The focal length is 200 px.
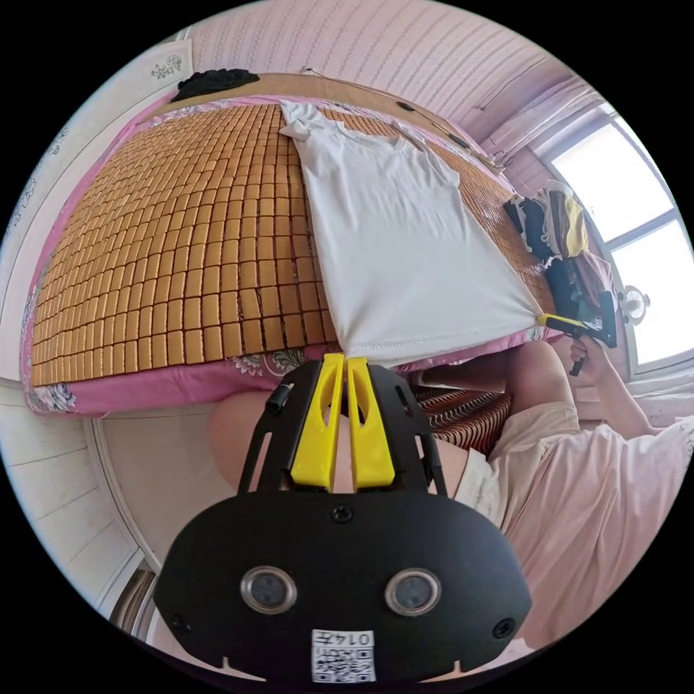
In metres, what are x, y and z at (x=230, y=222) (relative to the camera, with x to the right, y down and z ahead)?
(-0.217, -0.236, 0.283)

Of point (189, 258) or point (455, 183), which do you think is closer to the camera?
point (189, 258)

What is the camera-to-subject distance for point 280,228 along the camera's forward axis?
0.31m

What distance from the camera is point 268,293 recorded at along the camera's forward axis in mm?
290

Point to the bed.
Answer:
[159,239]

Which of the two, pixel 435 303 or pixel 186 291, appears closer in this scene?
pixel 186 291

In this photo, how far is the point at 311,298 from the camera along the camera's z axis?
1.012 feet

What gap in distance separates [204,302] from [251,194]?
0.796 ft

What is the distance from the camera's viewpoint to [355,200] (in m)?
0.37

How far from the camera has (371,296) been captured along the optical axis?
340mm

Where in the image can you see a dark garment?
[214,79]

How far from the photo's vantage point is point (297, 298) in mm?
302

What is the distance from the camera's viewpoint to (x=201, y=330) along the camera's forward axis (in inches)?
10.00

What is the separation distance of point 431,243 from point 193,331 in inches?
20.65

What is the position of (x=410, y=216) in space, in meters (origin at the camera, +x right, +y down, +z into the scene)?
(0.145, -0.337, 0.423)

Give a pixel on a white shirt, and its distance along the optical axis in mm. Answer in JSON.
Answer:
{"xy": [394, 239], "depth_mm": 390}

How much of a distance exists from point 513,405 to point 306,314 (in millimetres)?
590

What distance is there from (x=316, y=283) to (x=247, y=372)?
0.581 ft

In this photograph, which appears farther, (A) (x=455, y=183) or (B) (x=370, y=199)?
(A) (x=455, y=183)

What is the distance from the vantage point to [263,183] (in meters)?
0.31
